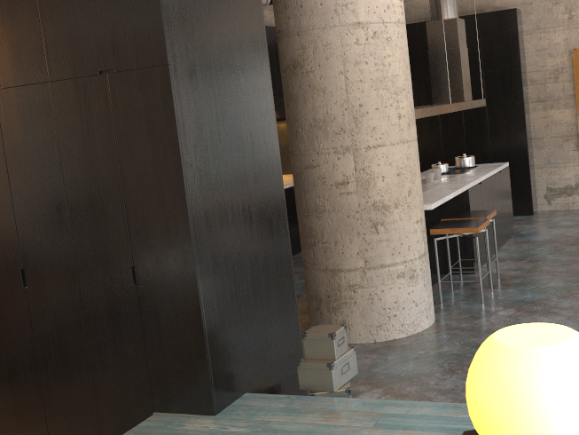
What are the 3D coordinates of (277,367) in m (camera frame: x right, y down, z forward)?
(-0.06, 0.85, 4.53)

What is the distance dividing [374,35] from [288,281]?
232 centimetres

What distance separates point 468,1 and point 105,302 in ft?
30.0

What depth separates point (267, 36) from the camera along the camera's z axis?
397 inches

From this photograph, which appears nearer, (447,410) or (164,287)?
(447,410)

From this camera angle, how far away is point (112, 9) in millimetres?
3809

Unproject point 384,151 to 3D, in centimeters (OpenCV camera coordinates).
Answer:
(74, -52, 612)

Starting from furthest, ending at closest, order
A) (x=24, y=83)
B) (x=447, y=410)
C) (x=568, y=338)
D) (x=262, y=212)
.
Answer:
(x=262, y=212) > (x=24, y=83) > (x=447, y=410) > (x=568, y=338)

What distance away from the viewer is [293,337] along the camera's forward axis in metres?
4.71

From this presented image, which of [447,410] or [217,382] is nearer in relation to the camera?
[447,410]

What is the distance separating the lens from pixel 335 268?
20.6 ft

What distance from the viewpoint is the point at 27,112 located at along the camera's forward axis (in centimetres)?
415

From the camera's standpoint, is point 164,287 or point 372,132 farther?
point 372,132

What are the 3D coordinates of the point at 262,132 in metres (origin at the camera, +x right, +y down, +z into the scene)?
(-0.15, -0.48, 4.49)

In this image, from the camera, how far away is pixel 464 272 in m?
7.45

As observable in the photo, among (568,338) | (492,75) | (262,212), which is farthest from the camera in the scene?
(492,75)

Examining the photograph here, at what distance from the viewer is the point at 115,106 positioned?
3.90 metres

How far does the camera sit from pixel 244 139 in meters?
4.30

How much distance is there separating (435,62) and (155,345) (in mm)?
6305

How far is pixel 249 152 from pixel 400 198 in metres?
2.18

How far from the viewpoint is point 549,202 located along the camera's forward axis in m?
11.6

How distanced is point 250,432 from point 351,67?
3230 mm

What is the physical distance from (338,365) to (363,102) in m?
2.59
